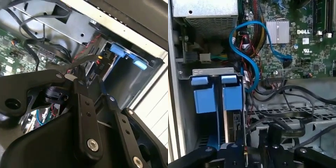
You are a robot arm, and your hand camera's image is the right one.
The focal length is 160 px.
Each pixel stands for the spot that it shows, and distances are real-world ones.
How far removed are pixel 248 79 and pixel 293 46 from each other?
0.420 feet

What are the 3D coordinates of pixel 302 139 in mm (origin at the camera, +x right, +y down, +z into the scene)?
(80, 89, 253)

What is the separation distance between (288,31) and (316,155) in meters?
0.254

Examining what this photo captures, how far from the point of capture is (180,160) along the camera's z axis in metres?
0.088

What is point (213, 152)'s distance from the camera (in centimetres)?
9.9

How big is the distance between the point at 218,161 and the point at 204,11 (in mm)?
132

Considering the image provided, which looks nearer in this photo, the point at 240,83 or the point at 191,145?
the point at 240,83

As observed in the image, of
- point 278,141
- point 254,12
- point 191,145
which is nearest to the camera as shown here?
point 278,141

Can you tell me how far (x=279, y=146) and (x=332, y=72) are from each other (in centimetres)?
28.2

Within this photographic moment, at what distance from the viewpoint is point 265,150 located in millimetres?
112

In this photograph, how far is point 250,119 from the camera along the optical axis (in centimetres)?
27.1

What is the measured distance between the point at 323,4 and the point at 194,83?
27.2cm

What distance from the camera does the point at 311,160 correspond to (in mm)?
96

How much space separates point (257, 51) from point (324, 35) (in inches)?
5.75

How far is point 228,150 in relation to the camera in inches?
4.12

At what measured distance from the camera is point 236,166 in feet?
0.276

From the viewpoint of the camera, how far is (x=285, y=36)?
307mm

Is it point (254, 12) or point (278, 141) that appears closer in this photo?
point (278, 141)

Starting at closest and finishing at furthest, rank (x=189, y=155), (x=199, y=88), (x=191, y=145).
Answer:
(x=189, y=155), (x=199, y=88), (x=191, y=145)

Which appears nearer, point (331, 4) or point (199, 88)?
point (199, 88)

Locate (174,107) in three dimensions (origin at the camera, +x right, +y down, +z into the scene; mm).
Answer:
(-78, 24, 153)

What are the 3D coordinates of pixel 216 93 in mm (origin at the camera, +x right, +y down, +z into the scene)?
(-41, 11, 179)

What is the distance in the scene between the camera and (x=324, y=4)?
0.292 metres
